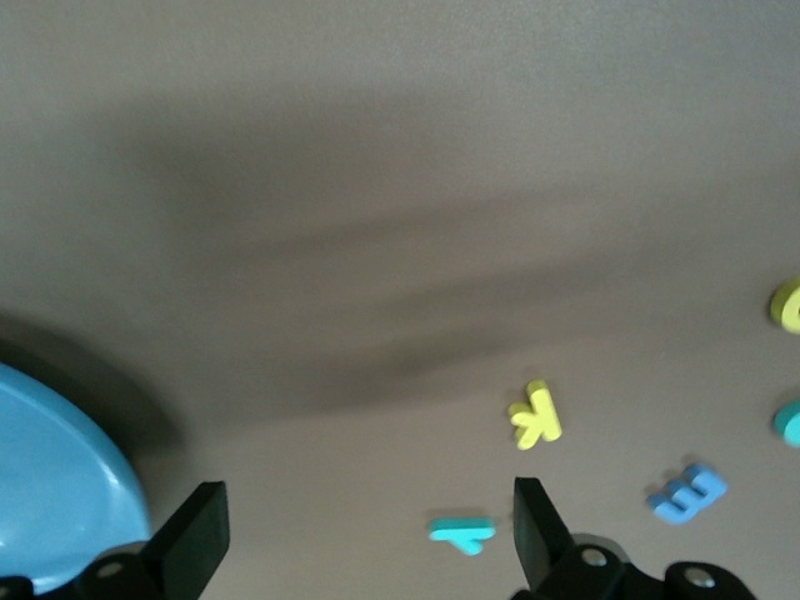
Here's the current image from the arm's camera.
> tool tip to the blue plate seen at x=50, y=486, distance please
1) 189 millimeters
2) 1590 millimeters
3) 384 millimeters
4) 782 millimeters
1) 189 millimeters
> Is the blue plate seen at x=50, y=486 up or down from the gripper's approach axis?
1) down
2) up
1) down
